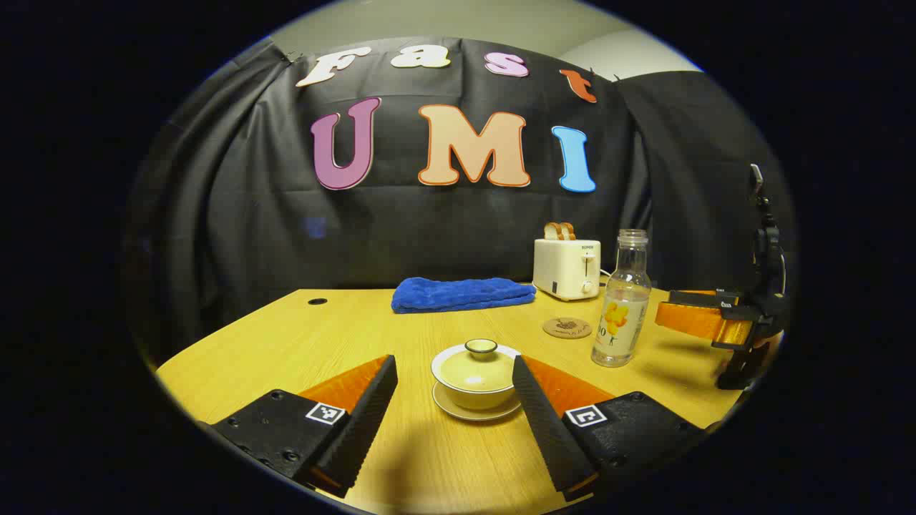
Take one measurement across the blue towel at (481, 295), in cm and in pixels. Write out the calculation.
Actual span ~ 36.5 cm
Opposite edges: (393, 295), (534, 295)
Span in pixels = 534 - 393 = 141 px
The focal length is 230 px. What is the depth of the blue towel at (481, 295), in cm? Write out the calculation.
Depth = focal length * actual span / span in pixels = 230 * 36.5 / 141 = 59.5 cm
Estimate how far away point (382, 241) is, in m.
0.666
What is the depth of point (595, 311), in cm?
42.6
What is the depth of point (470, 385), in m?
0.157
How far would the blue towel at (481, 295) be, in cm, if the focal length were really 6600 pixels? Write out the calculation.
Depth = focal length * actual span / span in pixels = 6600 * 36.5 / 141 = 1708.5 cm
